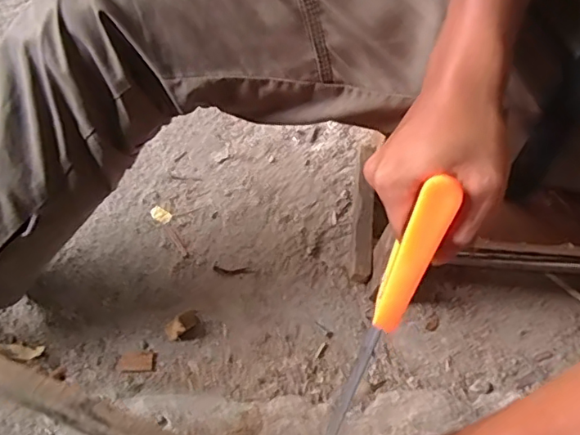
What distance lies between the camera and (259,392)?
0.581 meters

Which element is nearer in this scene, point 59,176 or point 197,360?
point 59,176

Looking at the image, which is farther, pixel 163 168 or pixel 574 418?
pixel 163 168

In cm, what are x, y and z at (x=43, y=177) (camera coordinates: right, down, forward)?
(-20.8, -3.4, 45.9)

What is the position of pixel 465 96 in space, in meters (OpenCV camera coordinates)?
(0.102, -0.071, 0.315)

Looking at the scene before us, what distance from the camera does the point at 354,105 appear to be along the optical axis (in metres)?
0.414

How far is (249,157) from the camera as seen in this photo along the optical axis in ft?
2.324

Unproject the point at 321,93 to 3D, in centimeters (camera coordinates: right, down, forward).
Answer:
(2.4, -9.5, 41.6)

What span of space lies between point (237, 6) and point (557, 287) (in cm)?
50.9

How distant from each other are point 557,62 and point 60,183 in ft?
1.308

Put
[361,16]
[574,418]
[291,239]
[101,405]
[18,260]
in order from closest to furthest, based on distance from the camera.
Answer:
[574,418] < [361,16] < [101,405] < [18,260] < [291,239]

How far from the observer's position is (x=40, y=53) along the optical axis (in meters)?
0.414

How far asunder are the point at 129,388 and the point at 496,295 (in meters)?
0.435

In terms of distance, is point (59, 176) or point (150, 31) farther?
point (59, 176)

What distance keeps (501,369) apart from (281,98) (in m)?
0.405

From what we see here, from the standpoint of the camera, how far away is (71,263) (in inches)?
25.16

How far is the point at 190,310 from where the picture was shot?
623 millimetres

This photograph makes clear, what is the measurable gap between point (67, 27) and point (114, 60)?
3.8 centimetres

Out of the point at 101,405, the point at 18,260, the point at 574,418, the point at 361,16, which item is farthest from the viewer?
the point at 18,260

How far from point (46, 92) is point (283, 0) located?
0.666 ft

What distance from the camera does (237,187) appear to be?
0.690m

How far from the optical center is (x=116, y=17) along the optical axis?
15.29 inches

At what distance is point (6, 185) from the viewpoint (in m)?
0.457
